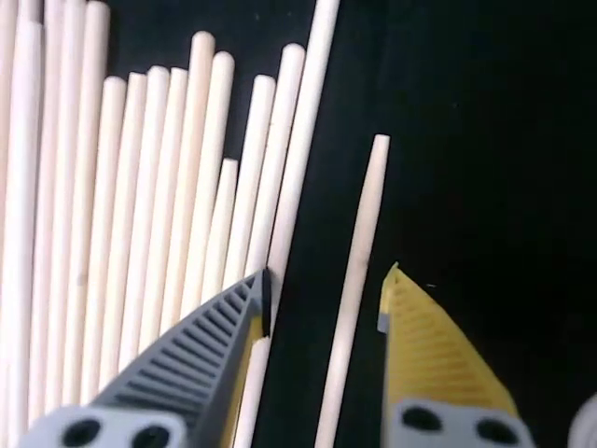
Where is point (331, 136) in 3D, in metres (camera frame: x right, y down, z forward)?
(0.012, -0.023, 0.118)

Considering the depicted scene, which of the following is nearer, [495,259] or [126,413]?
[126,413]

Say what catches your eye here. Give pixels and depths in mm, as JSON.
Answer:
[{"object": "single chopstick", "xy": [359, 253], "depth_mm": 125}, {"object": "black cloth", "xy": [494, 141], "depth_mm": 114}]

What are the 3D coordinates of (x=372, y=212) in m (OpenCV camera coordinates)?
(0.024, -0.002, 0.122)

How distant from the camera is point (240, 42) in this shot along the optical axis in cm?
11.9

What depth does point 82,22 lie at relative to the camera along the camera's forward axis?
121 mm

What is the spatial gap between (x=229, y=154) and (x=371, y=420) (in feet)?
0.32

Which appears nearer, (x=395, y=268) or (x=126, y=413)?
(x=126, y=413)

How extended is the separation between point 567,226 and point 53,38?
15.4 centimetres

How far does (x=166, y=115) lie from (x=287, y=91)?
3.8 centimetres

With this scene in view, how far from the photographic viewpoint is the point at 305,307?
0.431ft

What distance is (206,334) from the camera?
0.10 metres

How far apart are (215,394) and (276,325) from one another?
0.05 meters

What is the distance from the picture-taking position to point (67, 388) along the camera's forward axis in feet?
0.50

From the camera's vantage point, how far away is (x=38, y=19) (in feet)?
0.41

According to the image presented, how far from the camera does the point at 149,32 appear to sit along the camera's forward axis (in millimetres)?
121

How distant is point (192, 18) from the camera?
0.388ft
